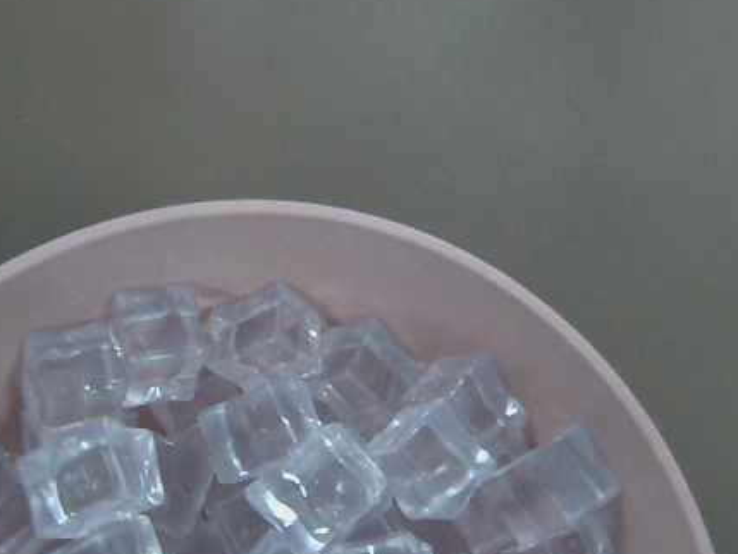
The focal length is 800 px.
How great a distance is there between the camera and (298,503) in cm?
19.3

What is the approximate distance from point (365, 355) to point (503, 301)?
48mm

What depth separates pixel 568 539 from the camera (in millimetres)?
196

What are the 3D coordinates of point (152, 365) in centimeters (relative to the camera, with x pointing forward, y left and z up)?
(20.3, 5.4, -2.2)

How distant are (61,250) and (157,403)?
5.1 centimetres

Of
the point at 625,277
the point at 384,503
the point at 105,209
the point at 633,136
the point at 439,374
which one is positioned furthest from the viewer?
the point at 633,136

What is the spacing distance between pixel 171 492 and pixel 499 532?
83mm

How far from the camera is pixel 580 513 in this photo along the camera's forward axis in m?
0.195

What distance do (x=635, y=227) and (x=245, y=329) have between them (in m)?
0.175

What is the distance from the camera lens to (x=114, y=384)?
198 mm

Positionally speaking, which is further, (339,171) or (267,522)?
(339,171)

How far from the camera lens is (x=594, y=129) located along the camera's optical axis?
32.6 cm

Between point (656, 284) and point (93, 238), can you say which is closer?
point (93, 238)

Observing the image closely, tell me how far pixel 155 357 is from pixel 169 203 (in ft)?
0.324

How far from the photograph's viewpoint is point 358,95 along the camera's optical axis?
12.36 inches

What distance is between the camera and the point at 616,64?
13.32 inches

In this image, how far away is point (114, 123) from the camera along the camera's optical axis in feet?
0.966

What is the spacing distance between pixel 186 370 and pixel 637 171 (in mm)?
207

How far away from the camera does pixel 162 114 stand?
0.298 meters

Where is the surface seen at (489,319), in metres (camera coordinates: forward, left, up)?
(0.196, -0.030, -0.010)

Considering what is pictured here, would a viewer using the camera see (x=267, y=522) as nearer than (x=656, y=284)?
Yes

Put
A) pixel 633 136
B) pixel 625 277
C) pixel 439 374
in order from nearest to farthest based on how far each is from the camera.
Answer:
pixel 439 374 < pixel 625 277 < pixel 633 136

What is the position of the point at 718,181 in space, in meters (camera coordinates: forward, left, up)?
(0.328, -0.144, 0.040)
